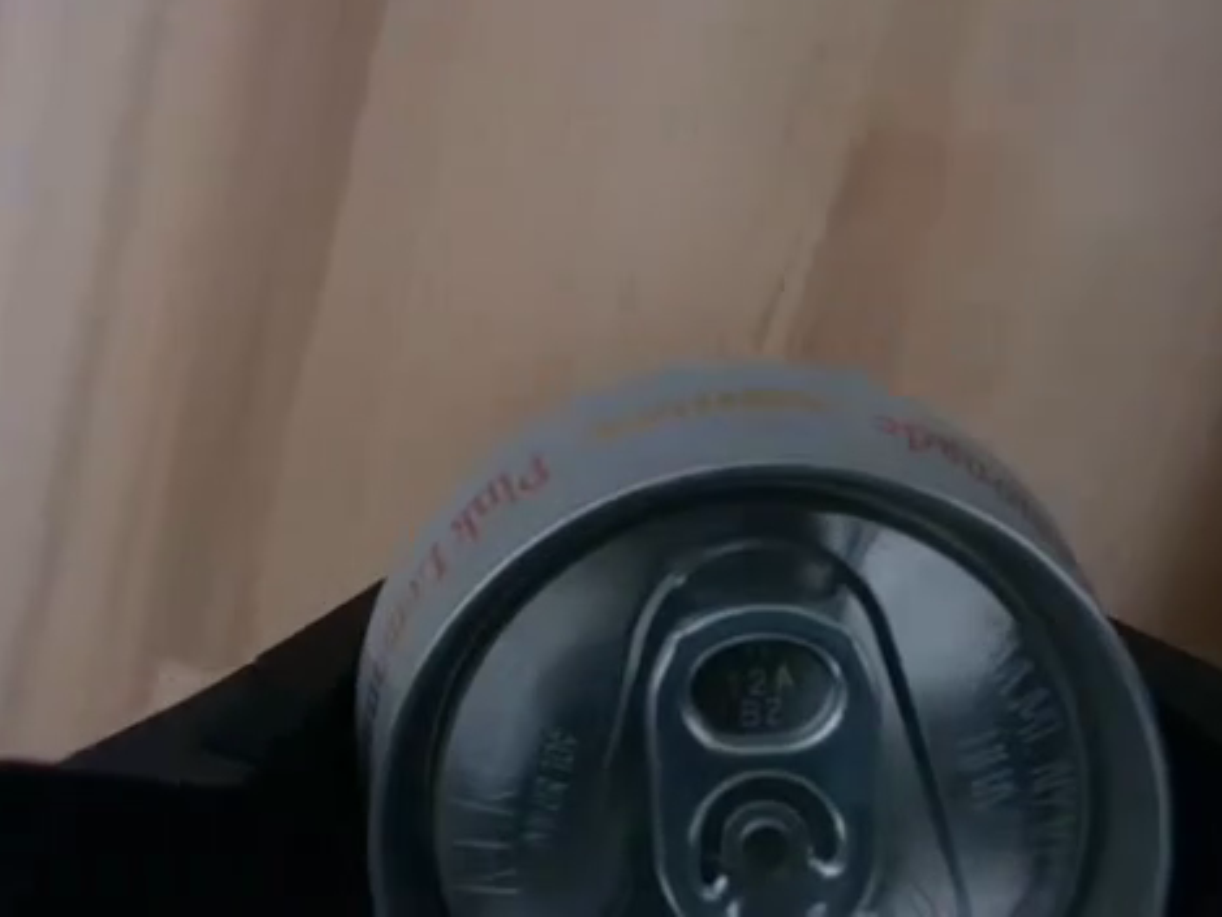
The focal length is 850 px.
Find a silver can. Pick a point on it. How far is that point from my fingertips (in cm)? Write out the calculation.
Where the fingertips would meet: at (701, 603), depth ≈ 11.0 cm
Silver can: at (754, 694), depth ≈ 6.5 cm
Forward = object depth - fingertip depth = 6.5 - 11.0 = -4.5 cm
Right of the fingertips ≈ 0.0 cm
Down from the fingertips ≈ -0.1 cm
Distance = √(forward² + right² + down²) = √((-4.5)² + 0.0² + (-0.1)²) = 4.5 cm
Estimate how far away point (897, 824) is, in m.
0.066
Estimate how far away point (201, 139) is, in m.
0.193
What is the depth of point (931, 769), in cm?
6.7
